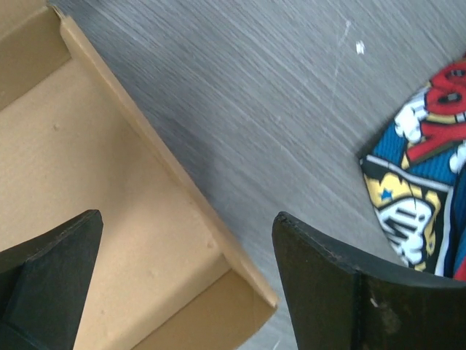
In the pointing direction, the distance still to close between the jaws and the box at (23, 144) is 2.3 in.
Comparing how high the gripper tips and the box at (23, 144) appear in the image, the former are lower.
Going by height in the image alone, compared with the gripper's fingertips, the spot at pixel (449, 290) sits lower.
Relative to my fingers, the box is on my left.
